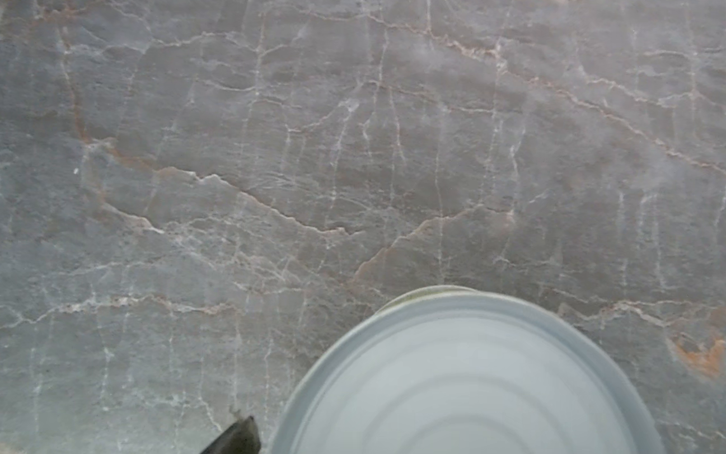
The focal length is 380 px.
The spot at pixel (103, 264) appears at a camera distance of 149 mm.
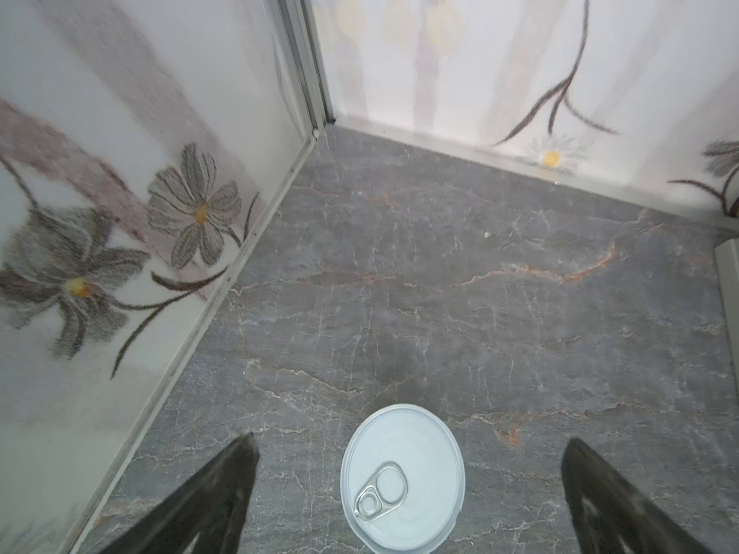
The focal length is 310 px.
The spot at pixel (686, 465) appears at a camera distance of 218 mm.
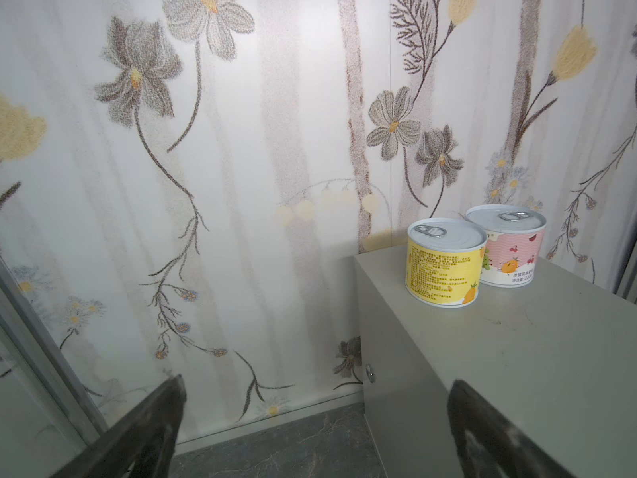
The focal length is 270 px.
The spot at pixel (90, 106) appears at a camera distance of 329 mm.
